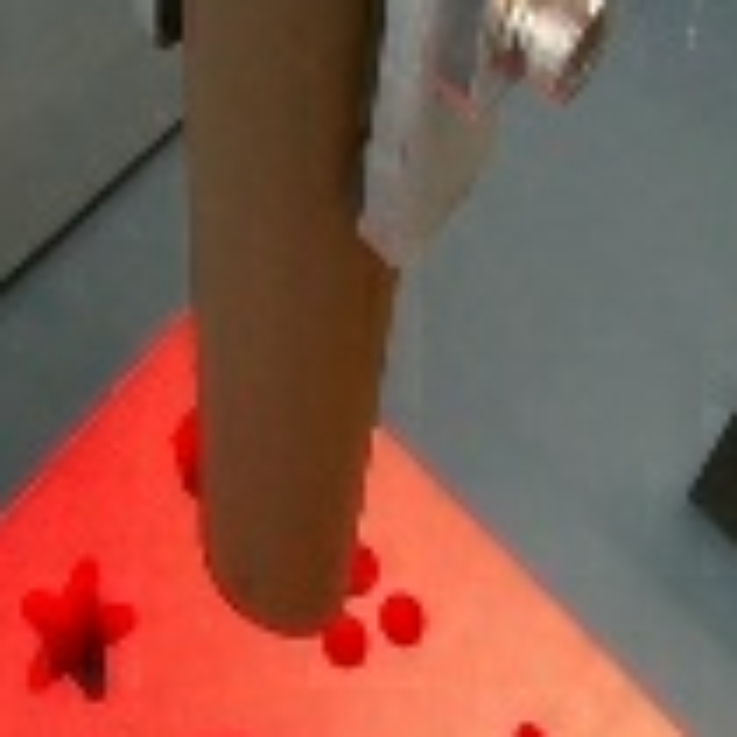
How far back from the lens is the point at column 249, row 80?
Around 13.9 centimeters.
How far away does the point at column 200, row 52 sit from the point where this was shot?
The camera is 14.4 centimeters from the point at column 200, row 52.
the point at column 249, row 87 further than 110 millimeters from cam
Yes
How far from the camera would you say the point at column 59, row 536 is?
36.3 centimeters or so.
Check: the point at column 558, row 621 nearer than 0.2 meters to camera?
No
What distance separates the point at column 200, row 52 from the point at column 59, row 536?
~24.5 centimeters
